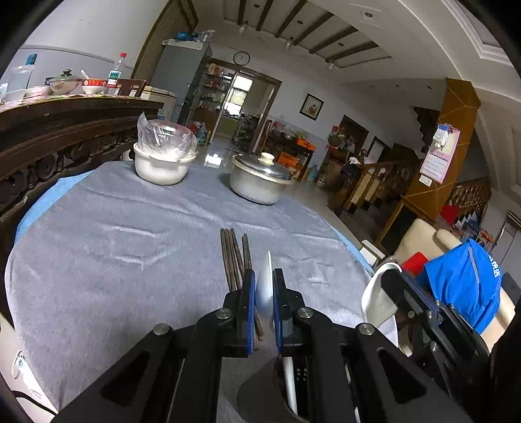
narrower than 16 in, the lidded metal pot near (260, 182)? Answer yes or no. Yes.
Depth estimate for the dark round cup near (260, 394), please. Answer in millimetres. 159 mm.
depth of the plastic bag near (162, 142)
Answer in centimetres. Somewhere near 41.2 cm.
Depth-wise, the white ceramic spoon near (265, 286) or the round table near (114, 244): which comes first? Looks like the white ceramic spoon.
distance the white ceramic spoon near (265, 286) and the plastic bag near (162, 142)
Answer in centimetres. Straight line: 44.7 cm.
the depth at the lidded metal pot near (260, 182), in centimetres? Looks like 56.5 cm.
